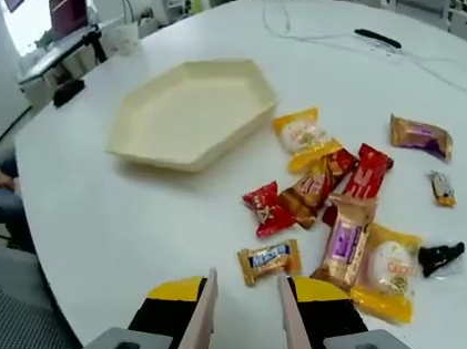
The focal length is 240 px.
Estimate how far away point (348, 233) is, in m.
0.144
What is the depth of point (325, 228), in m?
0.171
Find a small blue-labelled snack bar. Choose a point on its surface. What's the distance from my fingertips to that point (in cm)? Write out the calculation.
Where the fingertips would meet: at (267, 265), depth ≈ 12.8 cm
Small blue-labelled snack bar: at (270, 259), depth ≈ 15.6 cm
Forward = object depth - fingertip depth = 15.6 - 12.8 = 2.8 cm
Right of the fingertips ≈ 0.4 cm
Down from the fingertips ≈ 0.8 cm
Distance = √(forward² + right² + down²) = √(2.8² + 0.4² + 0.8²) = 2.9 cm
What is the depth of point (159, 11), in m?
3.509
